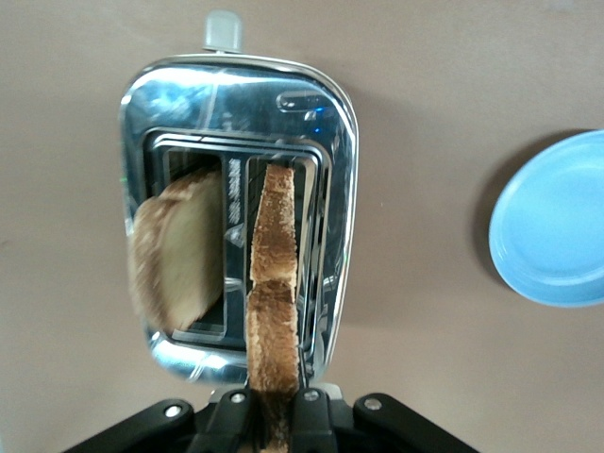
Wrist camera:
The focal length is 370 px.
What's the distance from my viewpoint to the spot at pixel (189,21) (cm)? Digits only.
36.0
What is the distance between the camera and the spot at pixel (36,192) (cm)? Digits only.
44.5
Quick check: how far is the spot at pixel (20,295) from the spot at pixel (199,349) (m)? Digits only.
0.390
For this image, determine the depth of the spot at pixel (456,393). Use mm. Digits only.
511
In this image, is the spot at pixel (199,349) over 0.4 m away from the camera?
no
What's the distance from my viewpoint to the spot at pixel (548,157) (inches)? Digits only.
14.5
